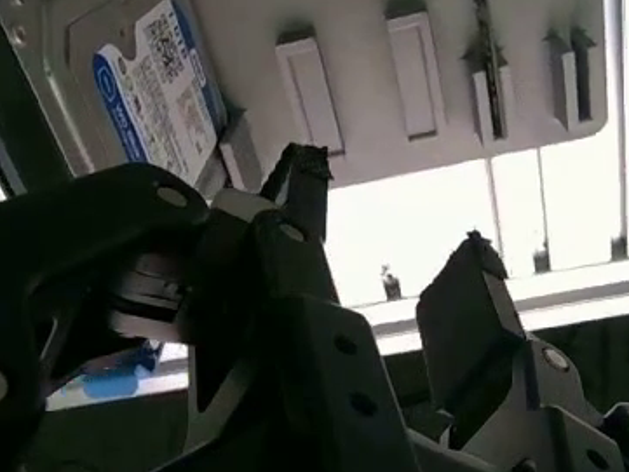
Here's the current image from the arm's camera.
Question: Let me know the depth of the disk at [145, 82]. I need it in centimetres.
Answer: 22.9cm

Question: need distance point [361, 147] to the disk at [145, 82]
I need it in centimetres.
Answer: 12.2cm

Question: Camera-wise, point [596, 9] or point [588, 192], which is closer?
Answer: point [596, 9]

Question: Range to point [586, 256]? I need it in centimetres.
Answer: 35.5cm

